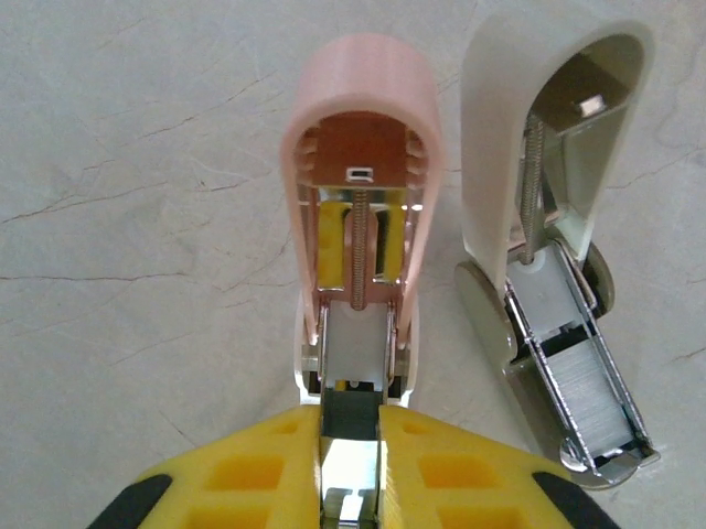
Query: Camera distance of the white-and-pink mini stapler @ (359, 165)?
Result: 65 millimeters
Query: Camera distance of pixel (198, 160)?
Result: 123 millimeters
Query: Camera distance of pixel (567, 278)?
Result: 98 millimeters
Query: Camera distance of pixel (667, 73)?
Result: 125 millimeters
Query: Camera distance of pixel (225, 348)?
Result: 118 millimeters
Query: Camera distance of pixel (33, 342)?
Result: 119 millimeters
